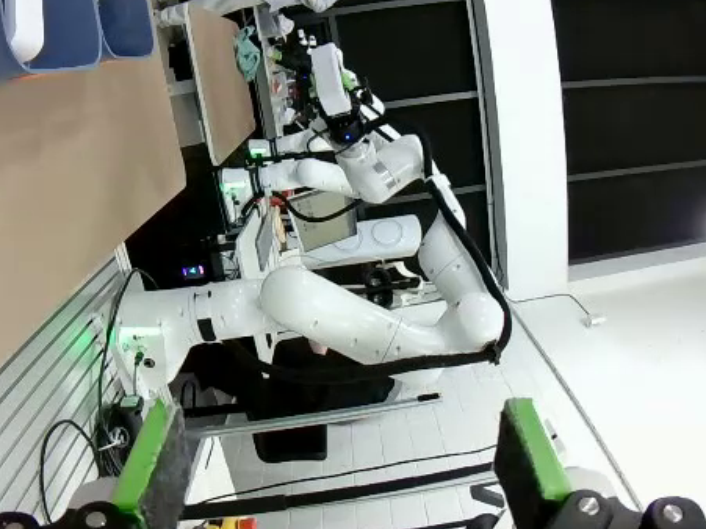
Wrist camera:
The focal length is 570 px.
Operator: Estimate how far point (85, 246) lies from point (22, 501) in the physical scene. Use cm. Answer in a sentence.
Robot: distance from point (22, 501) to point (85, 246) is roughly 34.7 cm
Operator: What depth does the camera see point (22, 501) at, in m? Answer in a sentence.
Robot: Point (22, 501) has a depth from the camera of 0.600 m.
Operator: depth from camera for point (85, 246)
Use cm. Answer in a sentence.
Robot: The estimated depth of point (85, 246) from the camera is 63.2 cm.
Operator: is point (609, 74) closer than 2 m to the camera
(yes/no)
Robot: no
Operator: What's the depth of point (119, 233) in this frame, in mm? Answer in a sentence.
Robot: From where the picture was taken, point (119, 233) is about 744 mm away.
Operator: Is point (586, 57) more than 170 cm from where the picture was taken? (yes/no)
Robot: yes
